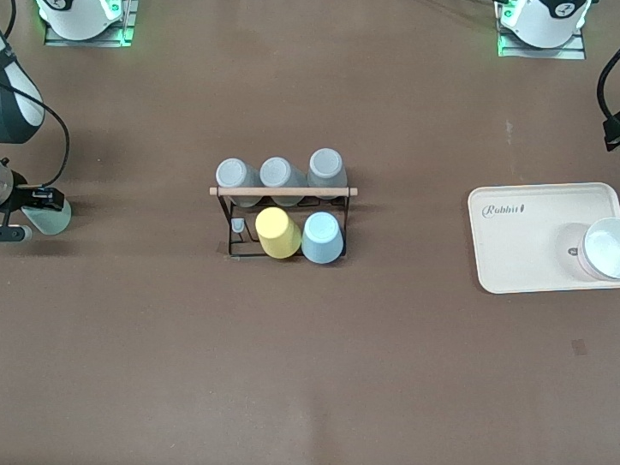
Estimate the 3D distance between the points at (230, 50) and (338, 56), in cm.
24.4
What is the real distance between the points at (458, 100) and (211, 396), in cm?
80.1
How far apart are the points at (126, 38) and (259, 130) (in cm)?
39.3
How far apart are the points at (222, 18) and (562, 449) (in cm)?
113.1
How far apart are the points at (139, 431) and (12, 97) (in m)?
0.595
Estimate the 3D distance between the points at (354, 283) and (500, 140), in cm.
44.5
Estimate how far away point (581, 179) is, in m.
1.155
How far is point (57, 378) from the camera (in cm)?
102.9
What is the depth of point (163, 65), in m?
1.253
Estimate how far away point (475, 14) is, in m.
1.296
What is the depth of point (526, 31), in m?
1.239
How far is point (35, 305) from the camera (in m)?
1.076
